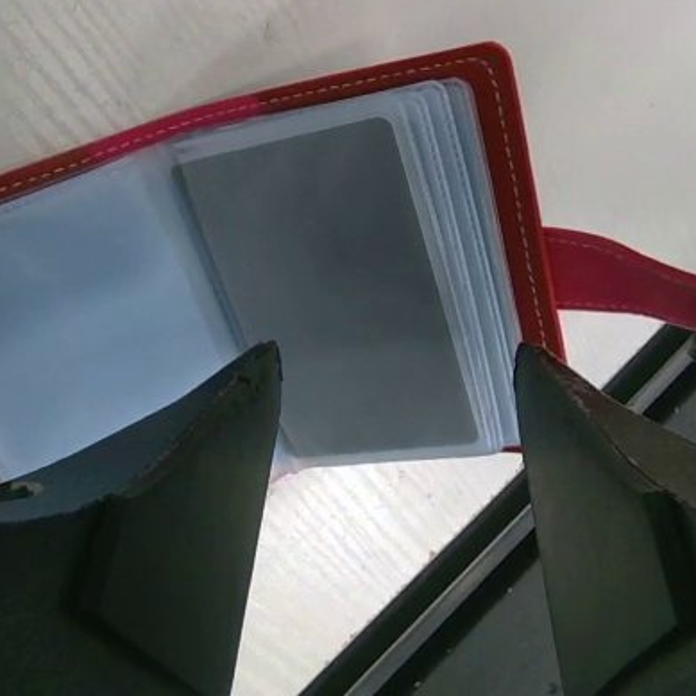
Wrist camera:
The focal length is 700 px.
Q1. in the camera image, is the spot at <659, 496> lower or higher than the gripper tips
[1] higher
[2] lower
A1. [2] lower

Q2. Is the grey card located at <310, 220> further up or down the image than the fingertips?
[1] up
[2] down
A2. [1] up

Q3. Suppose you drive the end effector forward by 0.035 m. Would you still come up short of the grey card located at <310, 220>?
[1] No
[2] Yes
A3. [1] No

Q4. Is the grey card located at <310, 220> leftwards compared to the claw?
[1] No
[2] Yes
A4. [2] Yes

